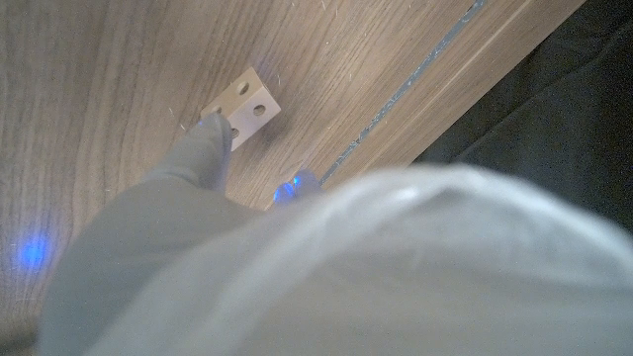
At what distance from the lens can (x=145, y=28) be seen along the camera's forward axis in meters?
0.14

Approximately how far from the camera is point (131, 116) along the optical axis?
0.17 metres

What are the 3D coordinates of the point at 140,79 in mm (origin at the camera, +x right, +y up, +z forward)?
(-122, 68, 157)

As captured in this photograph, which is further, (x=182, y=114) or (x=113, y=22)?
(x=182, y=114)

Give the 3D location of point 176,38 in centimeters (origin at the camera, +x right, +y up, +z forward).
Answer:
(-9.2, 9.1, 15.0)

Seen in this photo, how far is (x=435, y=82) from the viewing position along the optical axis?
1.129ft

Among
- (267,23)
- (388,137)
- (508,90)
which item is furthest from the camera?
(508,90)

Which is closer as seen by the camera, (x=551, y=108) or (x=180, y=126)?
(x=180, y=126)

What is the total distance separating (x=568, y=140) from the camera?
0.40 meters

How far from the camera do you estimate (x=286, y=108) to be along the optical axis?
0.783 ft

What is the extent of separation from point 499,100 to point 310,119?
1.473 ft

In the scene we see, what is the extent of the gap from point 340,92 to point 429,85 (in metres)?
0.17

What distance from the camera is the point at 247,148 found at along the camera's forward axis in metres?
0.25

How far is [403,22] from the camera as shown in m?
0.23

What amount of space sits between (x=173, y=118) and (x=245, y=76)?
0.07 metres

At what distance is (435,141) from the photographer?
1.722ft

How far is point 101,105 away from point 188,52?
0.231 feet

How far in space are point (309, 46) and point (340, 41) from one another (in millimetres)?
34

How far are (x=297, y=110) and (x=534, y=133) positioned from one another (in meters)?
0.48

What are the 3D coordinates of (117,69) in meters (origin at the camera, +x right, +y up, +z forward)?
(-0.130, 0.070, 0.147)

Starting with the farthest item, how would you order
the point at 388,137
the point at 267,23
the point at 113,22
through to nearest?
1. the point at 388,137
2. the point at 267,23
3. the point at 113,22

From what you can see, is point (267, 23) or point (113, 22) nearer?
point (113, 22)

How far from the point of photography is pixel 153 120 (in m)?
0.18
